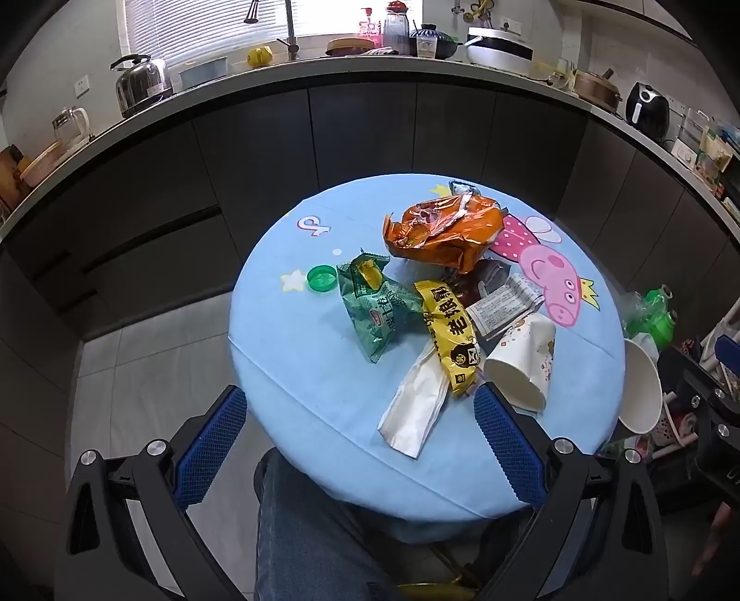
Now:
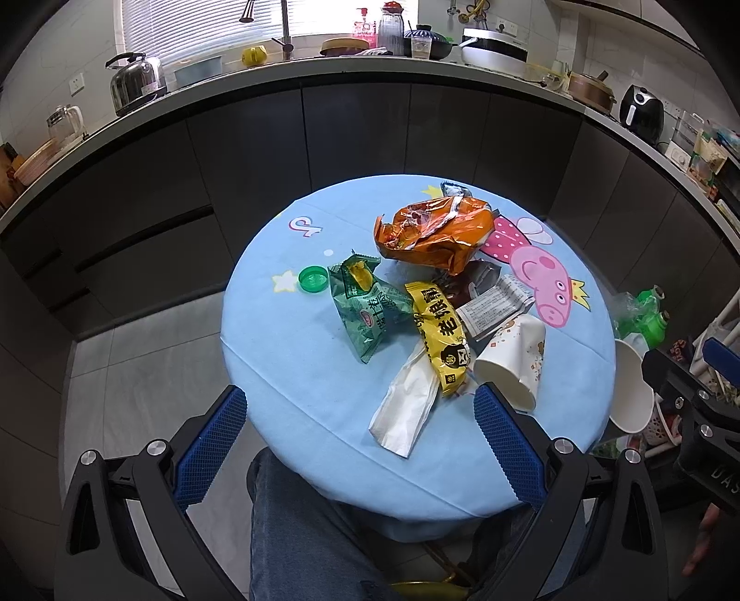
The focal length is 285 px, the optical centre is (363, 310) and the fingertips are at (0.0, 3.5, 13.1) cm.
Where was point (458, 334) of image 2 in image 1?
[468, 333]
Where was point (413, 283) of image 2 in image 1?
[422, 282]
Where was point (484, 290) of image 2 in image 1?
[494, 288]
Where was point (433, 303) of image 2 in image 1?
[442, 302]
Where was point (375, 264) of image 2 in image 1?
[385, 263]
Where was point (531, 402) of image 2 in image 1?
[540, 402]
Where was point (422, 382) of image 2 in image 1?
[431, 381]
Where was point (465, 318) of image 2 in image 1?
[475, 317]
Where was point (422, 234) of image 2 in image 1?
[432, 232]
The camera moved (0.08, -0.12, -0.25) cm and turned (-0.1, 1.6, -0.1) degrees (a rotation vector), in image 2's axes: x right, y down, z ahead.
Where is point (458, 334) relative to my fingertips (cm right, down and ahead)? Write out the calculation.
In image 1: (468, 333)
Lens distortion: small
With the camera's turn undone = (468, 333) rotated by (0.1, -1.6, 0.1) degrees = (459, 332)
Shift in y = 332 - 334 = -2 px, too small to triangulate
Depth ≈ 25.6 cm
Right of the camera ≈ 9.0 cm
Down from the camera ≈ 2.2 cm
Offset = (right, down, depth) - fingertips = (9.0, 2.2, 25.6) - (0.0, 3.5, 13.1) = (9.0, -1.3, 12.5) cm
Is that point where the fingertips would close? no
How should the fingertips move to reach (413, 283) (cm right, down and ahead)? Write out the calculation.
In image 1: (422, 282)
Lens distortion: small
With the camera's turn undone = (422, 282) rotated by (0.1, -1.6, 0.1) degrees = (414, 282)
Shift in x = 414 - 413 = 1 px, too small to triangulate
Depth ≈ 28.7 cm
Right of the camera = (x - centre x) * depth / focal length = (413 - 363) * 28.7 / 285 = 5.0 cm
Down from the camera = (y - centre y) * depth / focal length = (283 - 310) * 28.7 / 285 = -2.7 cm
Offset = (right, down, depth) - fingertips = (5.0, -2.7, 28.7) - (0.0, 3.5, 13.1) = (5.0, -6.2, 15.6) cm
Is that point where the fingertips would close? no
